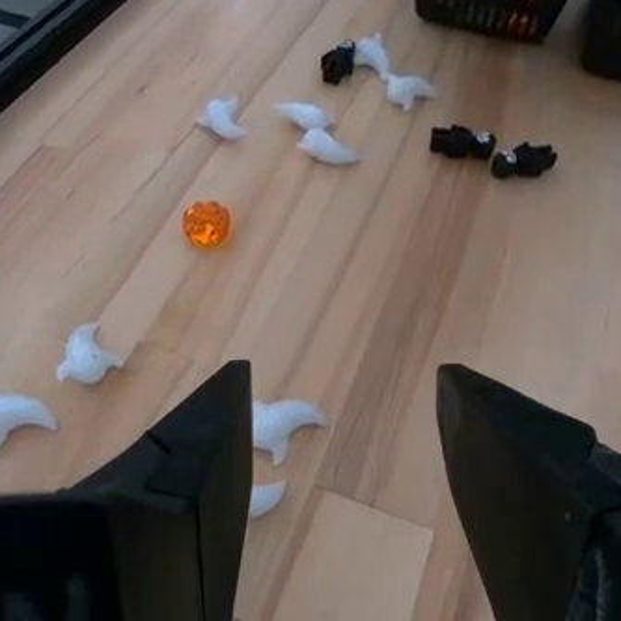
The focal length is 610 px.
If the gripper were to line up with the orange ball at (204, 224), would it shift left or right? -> left
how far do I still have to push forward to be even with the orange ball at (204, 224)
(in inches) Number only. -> 7.3
